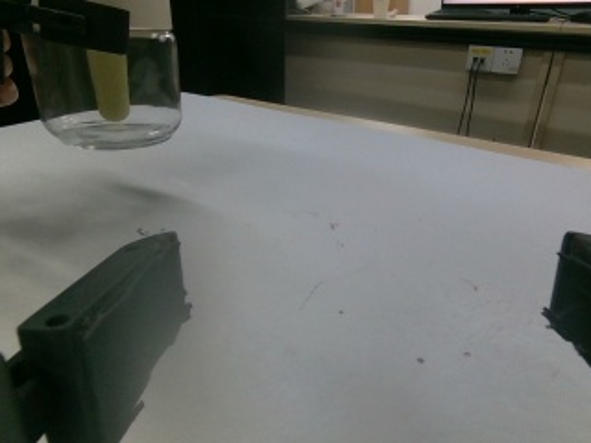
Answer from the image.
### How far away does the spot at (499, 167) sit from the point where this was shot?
Maybe 36.3 cm.

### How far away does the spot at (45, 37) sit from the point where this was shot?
Maybe 21.1 cm.

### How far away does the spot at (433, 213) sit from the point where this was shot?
Maybe 29.1 cm.

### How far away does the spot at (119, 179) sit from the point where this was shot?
Maybe 36.4 cm.

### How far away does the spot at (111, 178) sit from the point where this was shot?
Maybe 36.7 cm.

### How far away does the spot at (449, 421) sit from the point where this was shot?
Maybe 14.9 cm.

